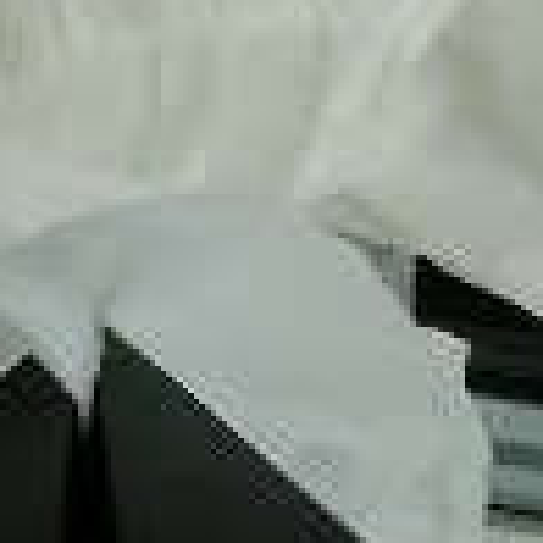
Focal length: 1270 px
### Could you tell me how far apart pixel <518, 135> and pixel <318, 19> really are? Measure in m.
Straight line: 0.061m.

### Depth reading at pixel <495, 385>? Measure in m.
It's about 0.464m away.

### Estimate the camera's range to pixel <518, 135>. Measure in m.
Roughly 0.350m from the viewpoint.

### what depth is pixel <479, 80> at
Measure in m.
Roughly 0.355m.

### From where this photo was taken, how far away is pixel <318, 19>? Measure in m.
0.345m from the camera.

